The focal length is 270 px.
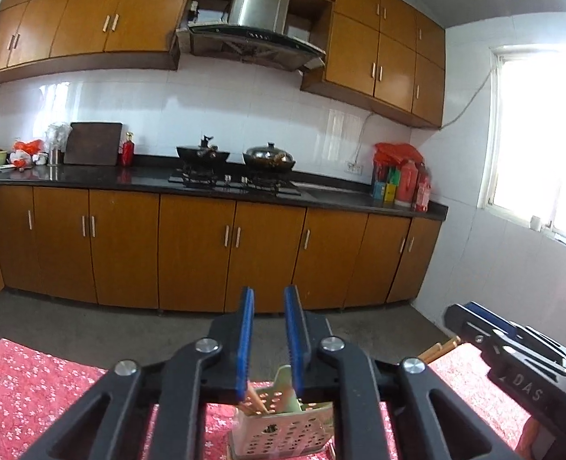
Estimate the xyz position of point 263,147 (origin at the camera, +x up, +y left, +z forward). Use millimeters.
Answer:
(480, 111, 1504)

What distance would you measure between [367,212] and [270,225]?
596 mm

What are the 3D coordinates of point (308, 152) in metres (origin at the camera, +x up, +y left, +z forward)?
(0.570, -0.195, 1.906)

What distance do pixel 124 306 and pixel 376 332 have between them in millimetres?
1576

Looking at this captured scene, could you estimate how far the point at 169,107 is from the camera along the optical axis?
1.515 m

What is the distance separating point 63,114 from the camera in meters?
1.260

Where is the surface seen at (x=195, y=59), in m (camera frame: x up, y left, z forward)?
(1.156, 0.579, 1.461)

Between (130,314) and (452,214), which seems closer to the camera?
(130,314)

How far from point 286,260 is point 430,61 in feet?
6.308

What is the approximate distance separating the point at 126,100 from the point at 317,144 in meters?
1.414

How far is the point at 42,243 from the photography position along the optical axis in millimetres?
1000

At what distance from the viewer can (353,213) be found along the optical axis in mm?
1515

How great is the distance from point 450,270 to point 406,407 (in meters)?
2.053

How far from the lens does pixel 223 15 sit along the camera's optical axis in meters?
1.377

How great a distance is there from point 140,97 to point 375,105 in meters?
1.647

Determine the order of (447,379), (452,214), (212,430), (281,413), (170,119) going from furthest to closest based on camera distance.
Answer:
(452,214)
(170,119)
(447,379)
(212,430)
(281,413)

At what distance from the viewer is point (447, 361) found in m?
0.497

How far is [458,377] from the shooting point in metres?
0.438

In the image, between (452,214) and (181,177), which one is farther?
(452,214)

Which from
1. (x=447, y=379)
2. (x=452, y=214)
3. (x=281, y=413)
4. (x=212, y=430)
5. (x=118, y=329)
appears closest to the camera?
(x=281, y=413)

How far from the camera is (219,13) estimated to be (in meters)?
1.370

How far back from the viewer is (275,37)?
3.835 ft
